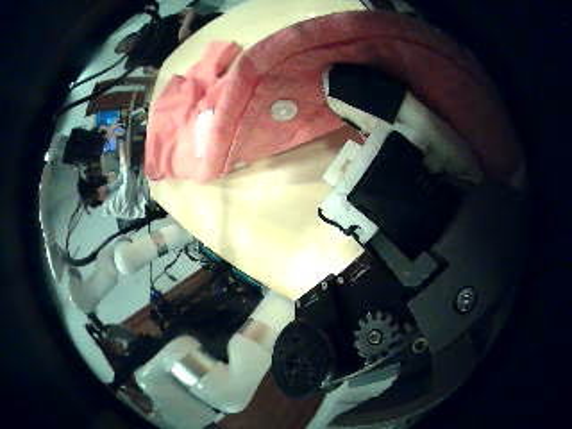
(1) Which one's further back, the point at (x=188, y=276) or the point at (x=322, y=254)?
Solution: The point at (x=188, y=276)
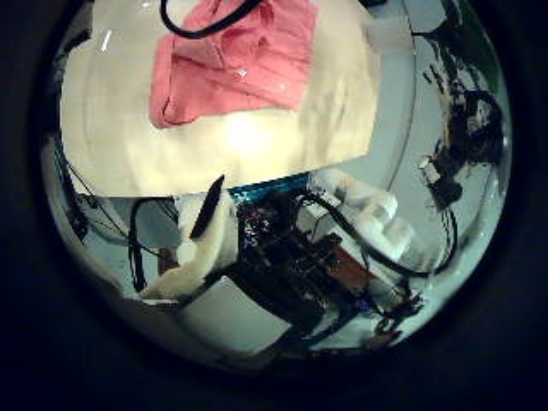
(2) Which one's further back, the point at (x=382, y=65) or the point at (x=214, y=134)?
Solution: The point at (x=382, y=65)
